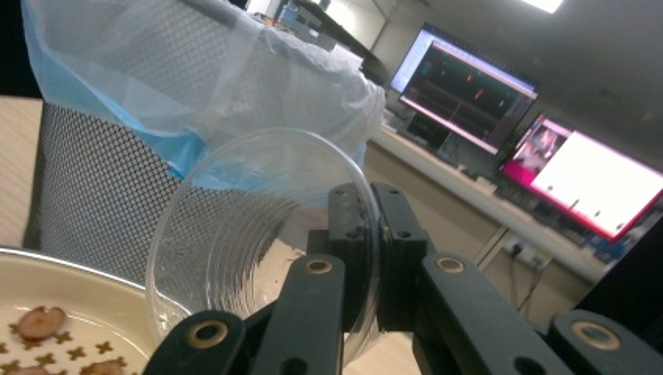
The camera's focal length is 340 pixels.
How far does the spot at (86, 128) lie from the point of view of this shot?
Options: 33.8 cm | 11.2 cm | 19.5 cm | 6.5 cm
19.5 cm
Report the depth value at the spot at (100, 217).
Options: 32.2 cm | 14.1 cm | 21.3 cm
21.3 cm
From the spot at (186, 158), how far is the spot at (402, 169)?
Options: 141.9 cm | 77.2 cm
141.9 cm
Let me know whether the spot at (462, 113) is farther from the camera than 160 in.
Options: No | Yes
No
